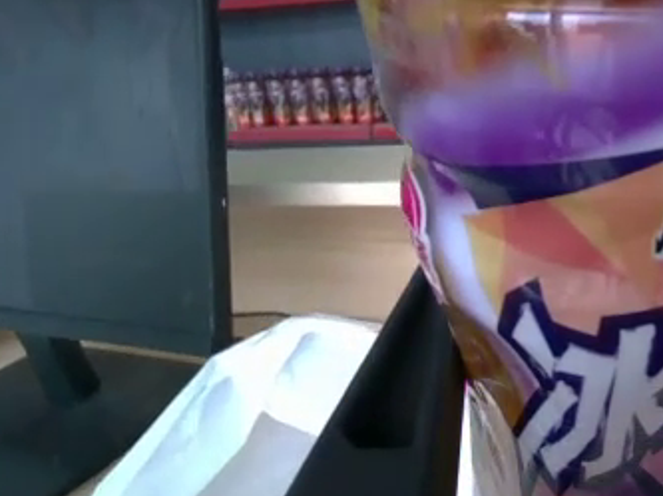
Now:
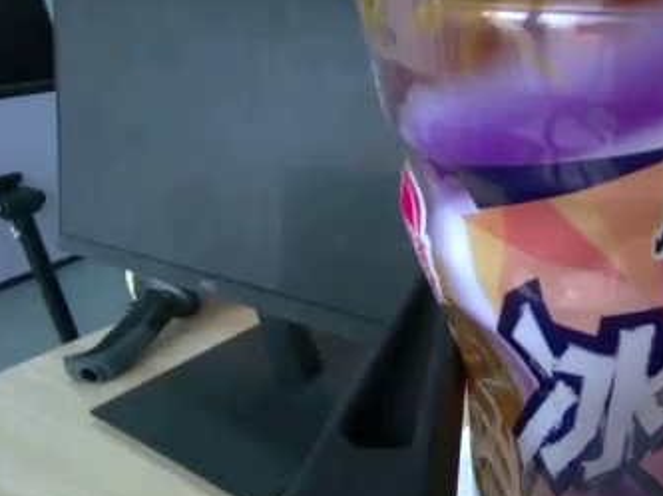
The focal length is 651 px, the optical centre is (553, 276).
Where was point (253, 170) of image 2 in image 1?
out of view
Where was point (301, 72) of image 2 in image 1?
[24, 110]
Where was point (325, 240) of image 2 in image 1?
[61, 256]
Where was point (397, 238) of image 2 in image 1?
[123, 248]
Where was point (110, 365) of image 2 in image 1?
out of view
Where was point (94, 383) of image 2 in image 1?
out of view
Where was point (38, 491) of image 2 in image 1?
out of view
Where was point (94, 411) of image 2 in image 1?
out of view
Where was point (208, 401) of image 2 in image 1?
out of view
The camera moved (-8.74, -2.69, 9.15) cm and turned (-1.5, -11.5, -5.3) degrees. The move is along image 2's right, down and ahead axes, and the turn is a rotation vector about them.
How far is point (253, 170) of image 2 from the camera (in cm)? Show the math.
Match in image 1: out of view, so can't triangulate
Depth ≈ 36.5 cm
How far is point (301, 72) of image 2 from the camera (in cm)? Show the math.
Match in image 1: (24, 110)
Lens distortion: too large to triangulate
Depth ≈ 33.4 cm
